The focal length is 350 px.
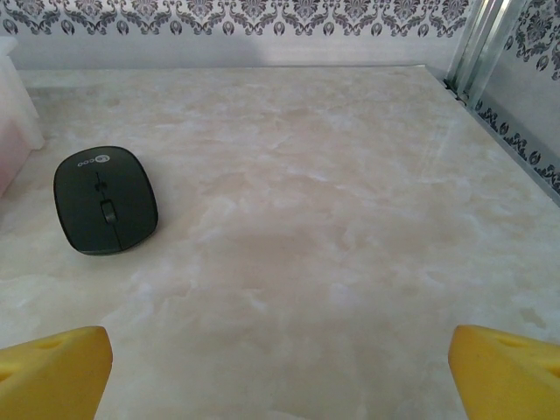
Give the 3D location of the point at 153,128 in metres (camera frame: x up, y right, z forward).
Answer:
(0.079, -0.117, 0.317)

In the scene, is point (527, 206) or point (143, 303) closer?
point (143, 303)

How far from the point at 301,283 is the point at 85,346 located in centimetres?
13.8

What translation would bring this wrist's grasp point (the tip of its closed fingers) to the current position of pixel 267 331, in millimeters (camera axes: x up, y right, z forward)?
(-27, -8, 90)

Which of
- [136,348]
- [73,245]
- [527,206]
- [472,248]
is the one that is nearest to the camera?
[136,348]

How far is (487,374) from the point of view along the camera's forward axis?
79 millimetres

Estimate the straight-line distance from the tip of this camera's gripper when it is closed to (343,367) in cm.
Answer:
9.4

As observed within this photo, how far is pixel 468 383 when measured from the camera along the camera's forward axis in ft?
0.284

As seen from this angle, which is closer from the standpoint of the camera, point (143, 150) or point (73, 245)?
point (73, 245)

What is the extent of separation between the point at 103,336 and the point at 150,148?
0.233m

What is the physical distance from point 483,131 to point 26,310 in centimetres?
39.3

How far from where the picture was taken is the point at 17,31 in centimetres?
37.9

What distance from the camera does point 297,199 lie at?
25.7cm

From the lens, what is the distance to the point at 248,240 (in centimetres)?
22.7

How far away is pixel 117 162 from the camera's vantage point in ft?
0.765

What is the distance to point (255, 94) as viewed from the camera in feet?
1.220

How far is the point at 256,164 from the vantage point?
285 mm

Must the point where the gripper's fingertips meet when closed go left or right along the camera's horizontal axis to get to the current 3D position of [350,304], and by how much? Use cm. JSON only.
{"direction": "right", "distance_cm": 3.9}

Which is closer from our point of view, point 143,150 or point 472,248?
point 472,248

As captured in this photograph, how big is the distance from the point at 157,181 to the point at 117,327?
0.393ft

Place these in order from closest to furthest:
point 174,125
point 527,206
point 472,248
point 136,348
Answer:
point 136,348 → point 472,248 → point 527,206 → point 174,125

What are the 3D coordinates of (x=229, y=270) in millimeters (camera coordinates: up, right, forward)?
(-35, -31, 210)

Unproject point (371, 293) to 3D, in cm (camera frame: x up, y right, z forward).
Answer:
(-4.7, 5.4, 20.2)

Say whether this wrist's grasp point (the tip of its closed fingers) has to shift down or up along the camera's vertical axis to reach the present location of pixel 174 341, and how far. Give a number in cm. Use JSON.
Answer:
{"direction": "down", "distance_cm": 3.1}

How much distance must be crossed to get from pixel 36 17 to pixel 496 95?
1.766 ft

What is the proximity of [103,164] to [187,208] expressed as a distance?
2.44 inches

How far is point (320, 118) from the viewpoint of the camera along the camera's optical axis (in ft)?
1.120
